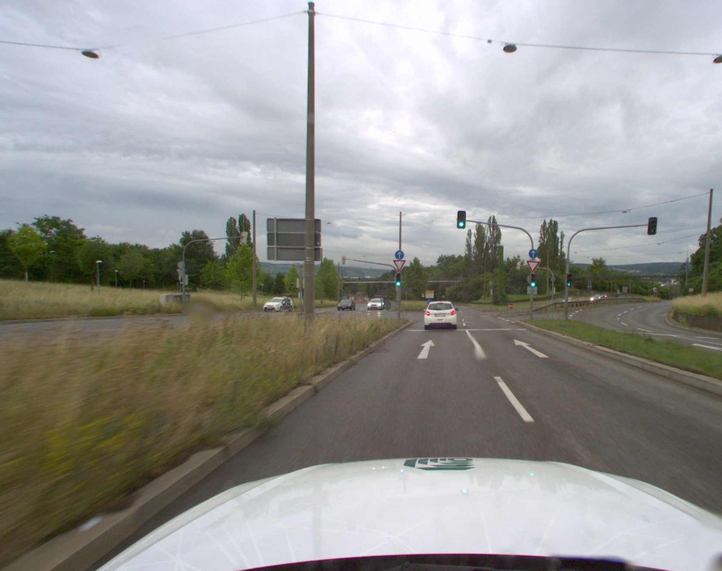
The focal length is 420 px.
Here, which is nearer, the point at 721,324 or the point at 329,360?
the point at 329,360

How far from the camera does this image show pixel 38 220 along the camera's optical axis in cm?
7769

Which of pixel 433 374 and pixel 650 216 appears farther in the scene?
pixel 650 216

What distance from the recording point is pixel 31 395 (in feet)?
16.4

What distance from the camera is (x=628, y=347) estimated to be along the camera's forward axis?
989 centimetres

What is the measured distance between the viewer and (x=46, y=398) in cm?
408

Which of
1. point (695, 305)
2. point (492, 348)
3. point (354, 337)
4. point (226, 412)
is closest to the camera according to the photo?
point (226, 412)

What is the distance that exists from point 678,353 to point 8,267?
283 feet

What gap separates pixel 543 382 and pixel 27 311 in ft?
88.3

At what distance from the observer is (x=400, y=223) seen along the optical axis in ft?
173

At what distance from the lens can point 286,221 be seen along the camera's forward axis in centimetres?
1646

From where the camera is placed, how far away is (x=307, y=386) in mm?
7165

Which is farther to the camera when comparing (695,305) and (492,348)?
(695,305)

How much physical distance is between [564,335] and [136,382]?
13436mm

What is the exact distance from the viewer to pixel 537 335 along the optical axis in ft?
53.2

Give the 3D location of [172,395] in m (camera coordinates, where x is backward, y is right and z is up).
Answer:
(-4.94, -1.98, -1.18)

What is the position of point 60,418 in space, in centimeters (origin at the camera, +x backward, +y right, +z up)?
(-401, -247, -111)

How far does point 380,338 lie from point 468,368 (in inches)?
237

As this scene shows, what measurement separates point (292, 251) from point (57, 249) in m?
77.0

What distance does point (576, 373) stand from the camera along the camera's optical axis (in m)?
7.82

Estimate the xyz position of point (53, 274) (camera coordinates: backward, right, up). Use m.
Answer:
(-77.91, -48.51, 1.65)

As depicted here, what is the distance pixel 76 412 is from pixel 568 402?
19.0ft

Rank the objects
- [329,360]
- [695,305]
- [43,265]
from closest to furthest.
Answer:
1. [329,360]
2. [695,305]
3. [43,265]
